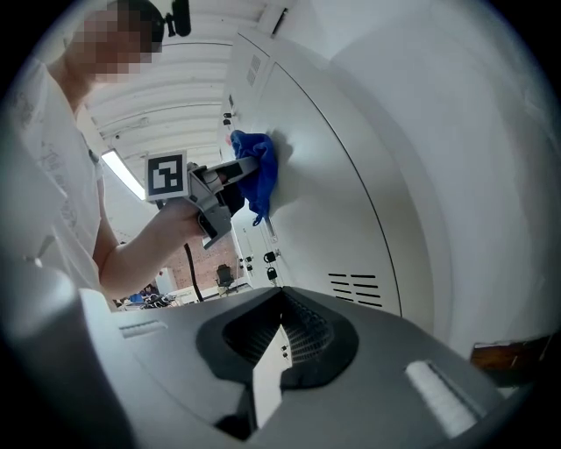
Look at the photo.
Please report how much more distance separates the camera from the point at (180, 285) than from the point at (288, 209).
Roughly 3344 millimeters.
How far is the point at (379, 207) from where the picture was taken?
Roughly 89 millimeters.
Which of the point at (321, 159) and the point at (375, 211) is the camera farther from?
The point at (321, 159).
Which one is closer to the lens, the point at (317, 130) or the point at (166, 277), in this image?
The point at (317, 130).
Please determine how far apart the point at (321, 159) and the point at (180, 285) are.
Roughly 5312 millimeters.
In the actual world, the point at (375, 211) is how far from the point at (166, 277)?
Roughly 5364 millimeters.
